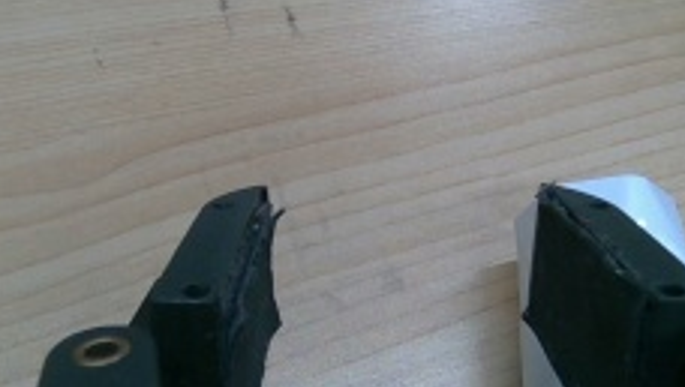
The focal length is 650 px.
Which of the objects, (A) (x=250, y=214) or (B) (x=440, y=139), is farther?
(B) (x=440, y=139)

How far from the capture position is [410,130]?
0.646 ft

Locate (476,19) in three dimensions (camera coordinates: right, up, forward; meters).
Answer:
(0.046, 0.060, 0.227)

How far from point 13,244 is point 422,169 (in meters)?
0.112

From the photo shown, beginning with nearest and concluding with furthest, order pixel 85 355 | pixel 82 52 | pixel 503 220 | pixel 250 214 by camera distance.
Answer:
1. pixel 85 355
2. pixel 250 214
3. pixel 503 220
4. pixel 82 52

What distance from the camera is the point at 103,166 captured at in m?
0.181

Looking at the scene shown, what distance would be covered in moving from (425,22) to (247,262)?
0.524 ft

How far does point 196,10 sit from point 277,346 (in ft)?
0.398

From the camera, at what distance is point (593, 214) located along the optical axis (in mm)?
91

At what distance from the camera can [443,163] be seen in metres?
0.191

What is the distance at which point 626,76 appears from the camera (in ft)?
0.714

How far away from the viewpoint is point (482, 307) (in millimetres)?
165

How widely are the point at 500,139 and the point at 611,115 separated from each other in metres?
0.039

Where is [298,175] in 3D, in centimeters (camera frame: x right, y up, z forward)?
(-1.2, 0.5, 18.4)

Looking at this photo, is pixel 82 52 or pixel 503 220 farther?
pixel 82 52

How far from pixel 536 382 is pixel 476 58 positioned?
121 millimetres

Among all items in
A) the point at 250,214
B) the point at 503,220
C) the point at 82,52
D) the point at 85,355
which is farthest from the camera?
the point at 82,52

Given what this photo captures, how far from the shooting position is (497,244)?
0.177 metres

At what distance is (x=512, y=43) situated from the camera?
8.74 inches

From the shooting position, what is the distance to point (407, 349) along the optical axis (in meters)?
0.158

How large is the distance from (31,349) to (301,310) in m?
0.064

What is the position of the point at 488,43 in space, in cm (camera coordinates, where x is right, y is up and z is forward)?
(4.9, 5.1, 22.1)

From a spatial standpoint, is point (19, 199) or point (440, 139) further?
point (440, 139)
